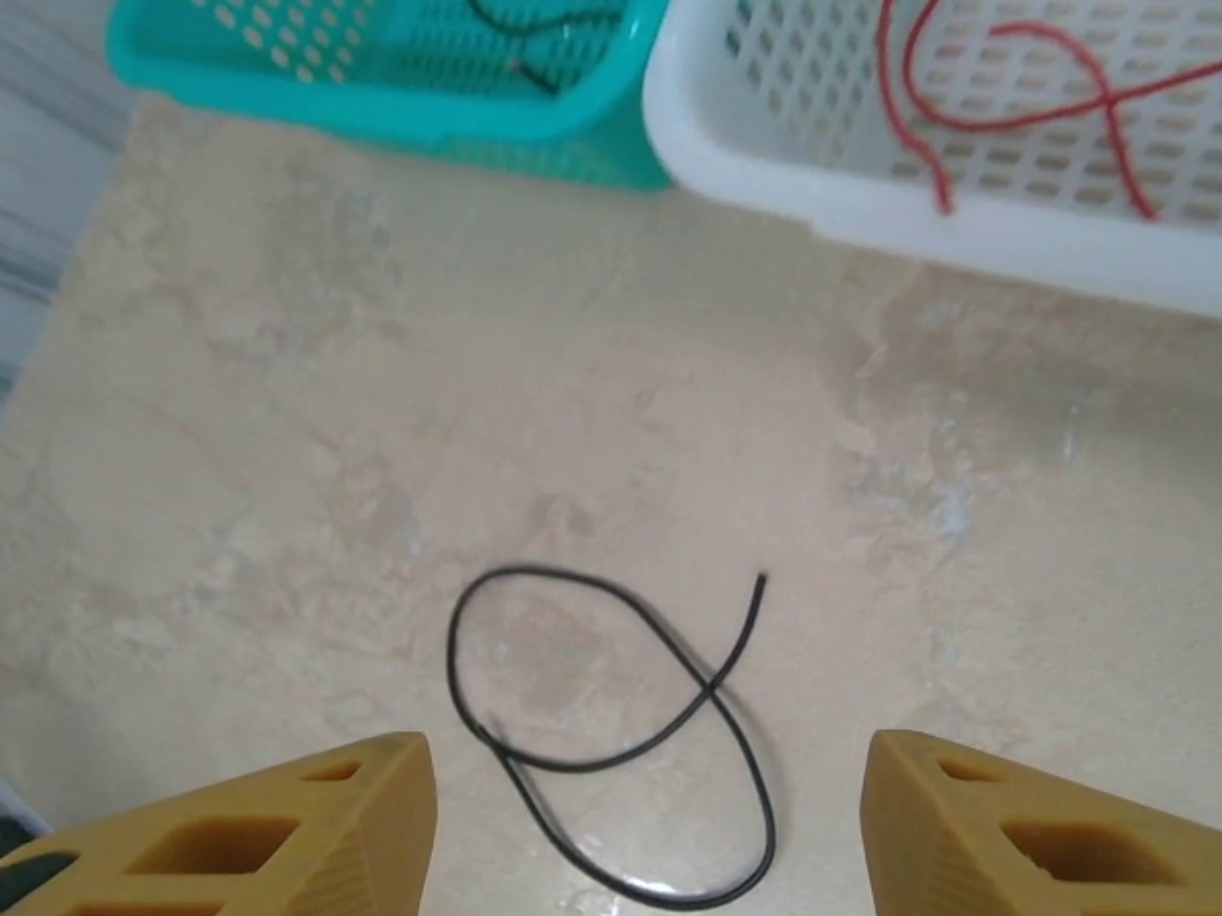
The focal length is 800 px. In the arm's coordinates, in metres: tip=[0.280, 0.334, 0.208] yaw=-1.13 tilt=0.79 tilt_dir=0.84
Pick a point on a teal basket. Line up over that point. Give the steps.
Teal basket: pixel (276, 55)
Going straight down, the gripper lands at: (866, 712)
Offset right in the image ≈ -0.246 m
Offset up in the image ≈ 0.299 m
Image right, in the arm's axes = (cos(yaw), sin(yaw)) = (cos(-1.13), sin(-1.13)) = (0.427, -0.904)
Image up, in the arm's axes = (-sin(yaw), cos(yaw)) = (0.904, 0.427)
Move = offset right × image right + offset up × image up = -0.246 × (0.427, -0.904) + 0.299 × (0.904, 0.427) = (0.165, 0.350) m
Target = tip + move = (0.280, 0.334) + (0.165, 0.350) = (0.445, 0.684) m
Length of the move = √(0.165² + 0.350²) = 0.387 m
Lined up before moving (within 0.02 m)? 0.387 ≥ 0.02, so no
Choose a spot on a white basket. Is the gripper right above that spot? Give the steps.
White basket: pixel (762, 106)
Going straight down, the gripper lands at: (866, 712)
Offset right in the image ≈ -0.010 m
Offset up in the image ≈ 0.184 m
Image right, in the arm's axes = (cos(yaw), sin(yaw)) = (cos(-1.13), sin(-1.13)) = (0.427, -0.904)
Image up, in the arm's axes = (-sin(yaw), cos(yaw)) = (0.904, 0.427)
Move = offset right × image right + offset up × image up = -0.010 × (0.427, -0.904) + 0.184 × (0.904, 0.427) = (0.162, 0.088) m
Target = tip + move = (0.280, 0.334) + (0.162, 0.088) = (0.442, 0.422) m
Length of the move = √(0.162² + 0.088²) = 0.184 m
Lined up (within 0.02 m)? 0.184 ≥ 0.02, so no
